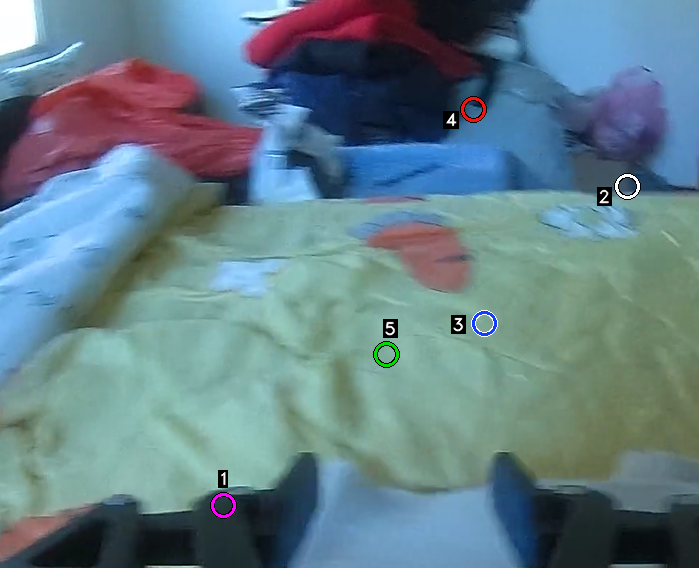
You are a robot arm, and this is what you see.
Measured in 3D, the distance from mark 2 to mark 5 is 168.8 centimetres.
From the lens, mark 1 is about 9.4 centimetres away.
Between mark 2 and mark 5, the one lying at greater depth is mark 2.
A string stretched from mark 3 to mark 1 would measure 29.3 centimetres.
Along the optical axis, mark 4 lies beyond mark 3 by 124.6 centimetres.
